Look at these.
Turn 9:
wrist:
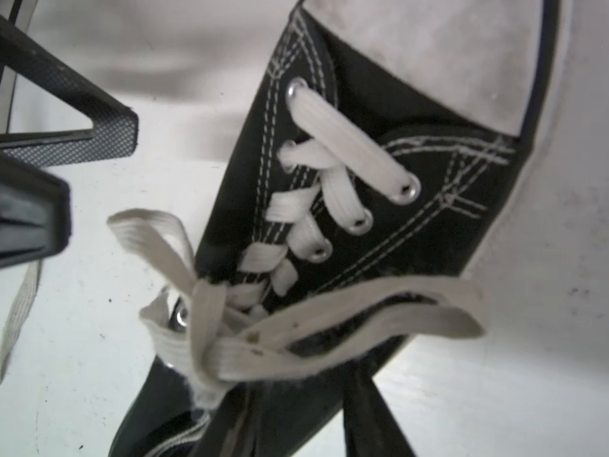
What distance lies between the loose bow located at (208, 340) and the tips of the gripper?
About 0.032 meters
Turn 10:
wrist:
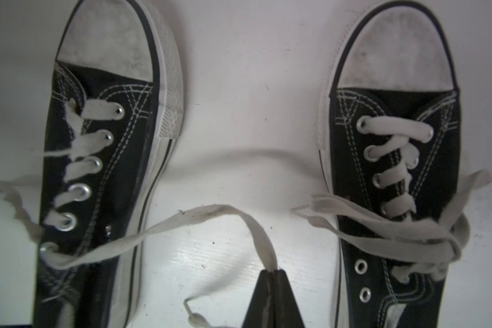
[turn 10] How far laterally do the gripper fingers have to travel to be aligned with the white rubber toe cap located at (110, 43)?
0.095 meters to the left
